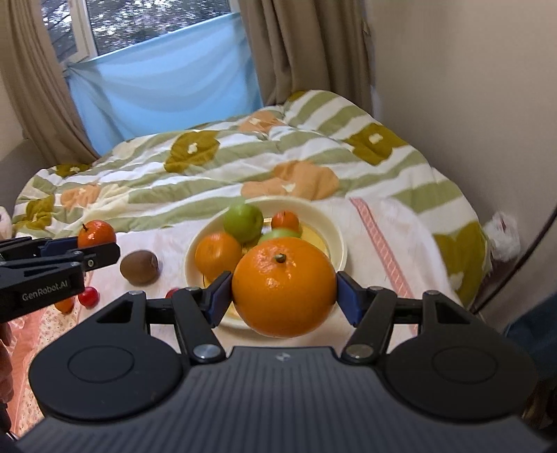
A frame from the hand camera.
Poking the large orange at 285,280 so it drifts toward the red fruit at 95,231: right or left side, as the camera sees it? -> Right.
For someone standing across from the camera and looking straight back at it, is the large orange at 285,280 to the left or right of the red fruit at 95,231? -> Left.
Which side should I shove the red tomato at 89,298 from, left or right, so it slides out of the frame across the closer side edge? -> Right.
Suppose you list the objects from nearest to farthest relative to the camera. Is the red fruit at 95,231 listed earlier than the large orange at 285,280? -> No.
